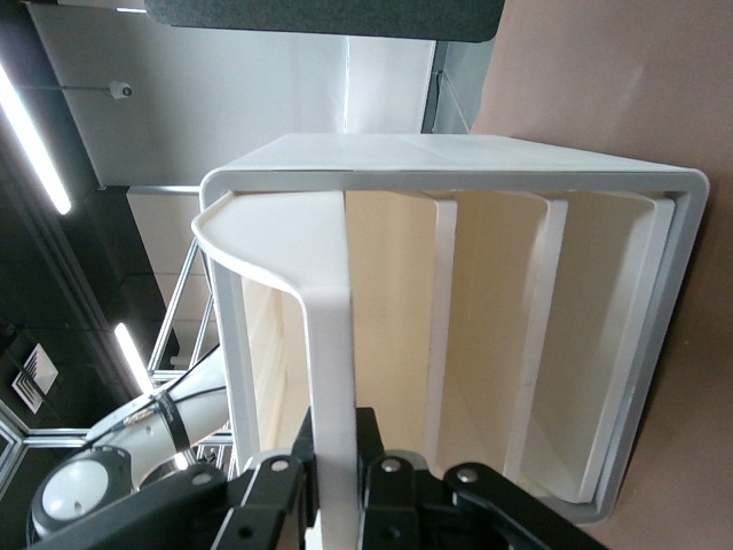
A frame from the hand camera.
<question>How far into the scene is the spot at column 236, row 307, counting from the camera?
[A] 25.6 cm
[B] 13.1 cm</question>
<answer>[A] 25.6 cm</answer>
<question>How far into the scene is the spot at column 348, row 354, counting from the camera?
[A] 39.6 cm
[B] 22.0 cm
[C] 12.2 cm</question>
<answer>[C] 12.2 cm</answer>
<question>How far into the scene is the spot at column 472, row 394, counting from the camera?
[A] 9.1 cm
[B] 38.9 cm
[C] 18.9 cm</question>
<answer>[B] 38.9 cm</answer>
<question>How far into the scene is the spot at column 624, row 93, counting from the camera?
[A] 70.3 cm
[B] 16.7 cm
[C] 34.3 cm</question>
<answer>[C] 34.3 cm</answer>
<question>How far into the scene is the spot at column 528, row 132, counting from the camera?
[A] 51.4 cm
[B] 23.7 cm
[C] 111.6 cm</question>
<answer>[A] 51.4 cm</answer>
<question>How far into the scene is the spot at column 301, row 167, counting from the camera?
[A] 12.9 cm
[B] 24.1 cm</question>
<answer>[B] 24.1 cm</answer>
